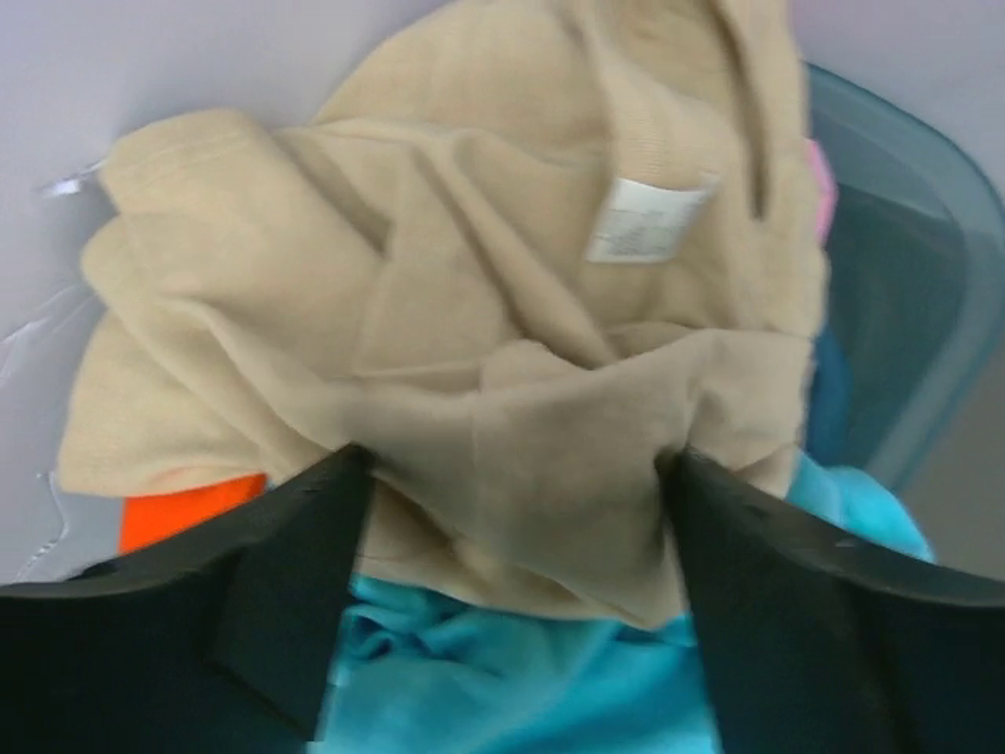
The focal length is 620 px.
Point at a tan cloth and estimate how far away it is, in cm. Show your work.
Pixel: (368, 275)
Edges: (90, 242), (817, 325)
Size in pixels = √((817 − 90)² + (325 − 242)²) = 732 px
Real size ≈ 23.2 cm
Depth = focal length × real size / size in pixels = 620 × 23.2 / 732 = 19.7 cm
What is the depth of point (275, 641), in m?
0.096
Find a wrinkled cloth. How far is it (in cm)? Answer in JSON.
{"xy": [434, 674], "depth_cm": 15.2}
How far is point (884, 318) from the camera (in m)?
0.268
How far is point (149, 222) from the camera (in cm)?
18.6
